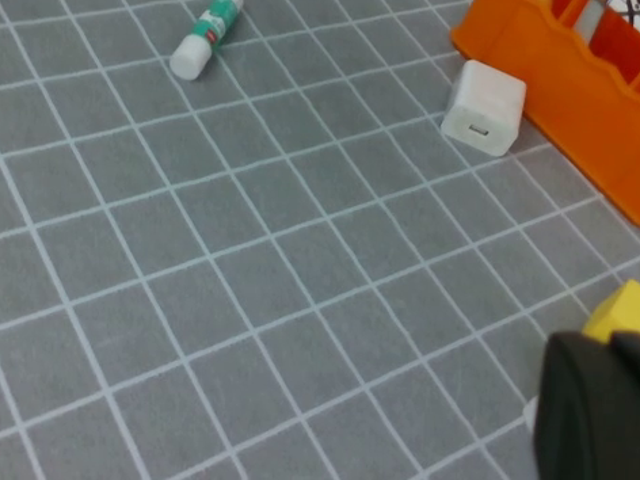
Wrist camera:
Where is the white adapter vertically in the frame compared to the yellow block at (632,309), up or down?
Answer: up
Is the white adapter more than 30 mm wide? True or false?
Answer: true
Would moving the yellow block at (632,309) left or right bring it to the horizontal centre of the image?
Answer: left
